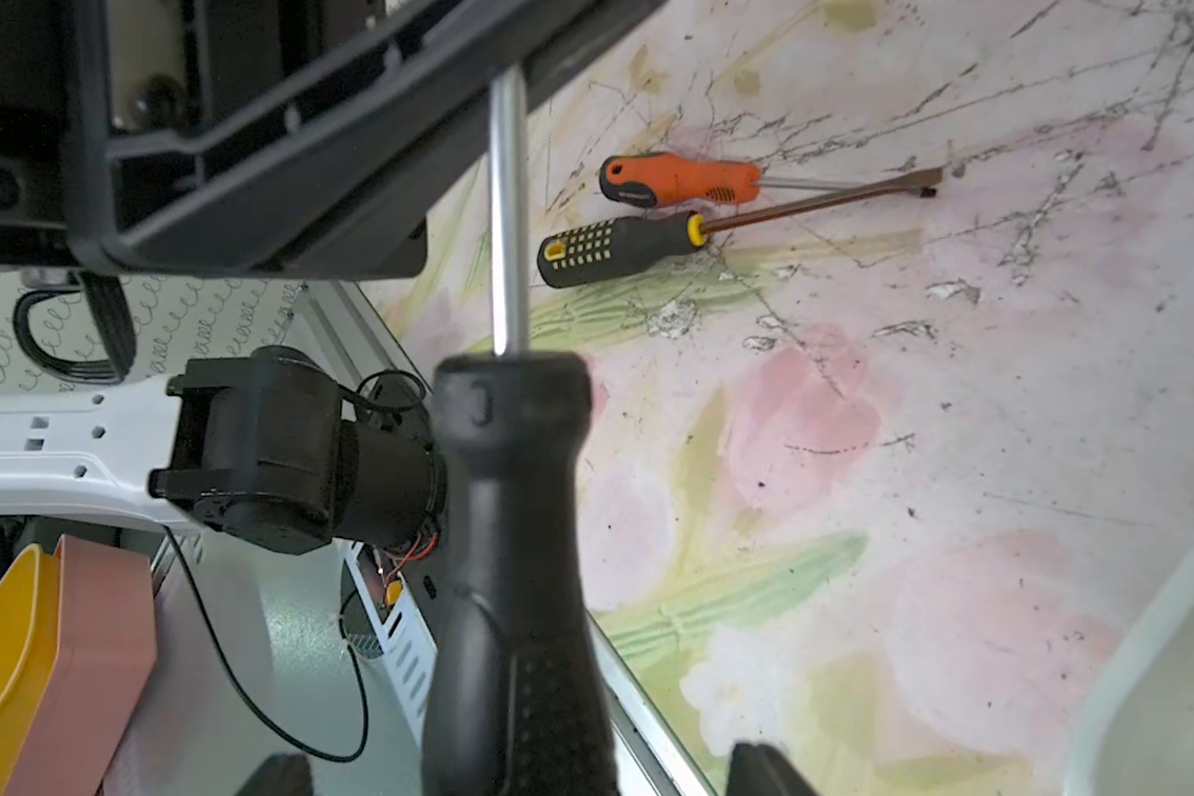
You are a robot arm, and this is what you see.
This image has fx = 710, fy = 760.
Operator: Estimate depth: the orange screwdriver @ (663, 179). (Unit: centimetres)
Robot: 33.9cm
